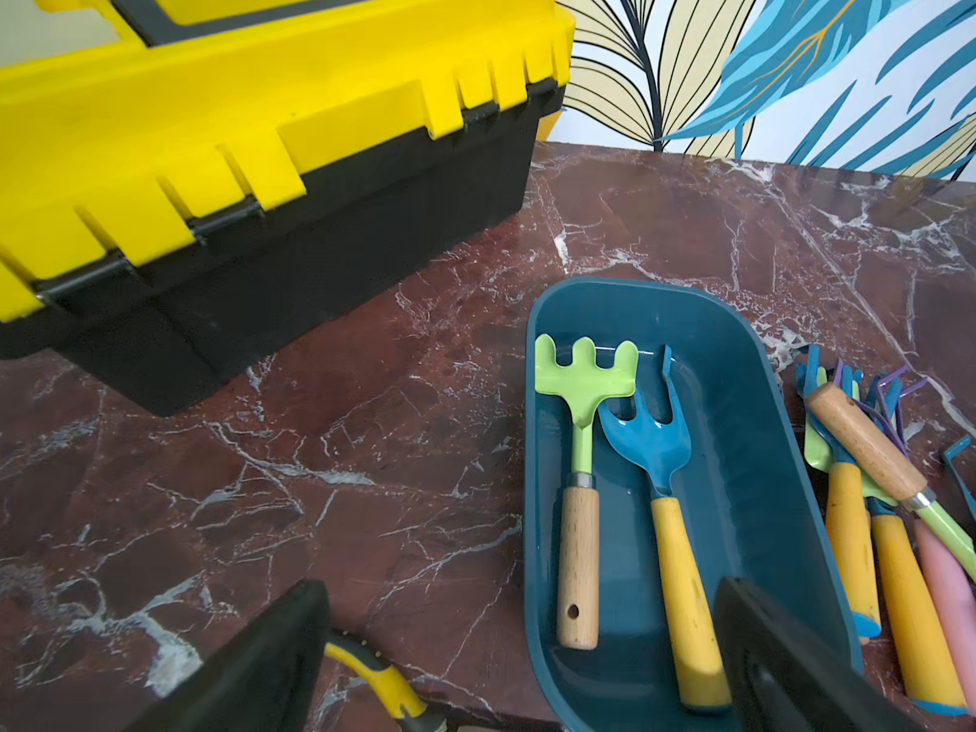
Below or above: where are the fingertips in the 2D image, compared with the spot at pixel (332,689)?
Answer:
above
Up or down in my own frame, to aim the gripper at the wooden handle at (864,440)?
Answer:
down
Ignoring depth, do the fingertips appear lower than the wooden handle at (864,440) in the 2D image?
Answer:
yep
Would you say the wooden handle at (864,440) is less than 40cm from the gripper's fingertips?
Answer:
yep
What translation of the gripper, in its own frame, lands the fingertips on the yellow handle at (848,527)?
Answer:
right: 20.4cm, down: 11.1cm, forward: 12.2cm
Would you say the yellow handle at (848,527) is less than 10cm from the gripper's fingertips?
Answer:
nope
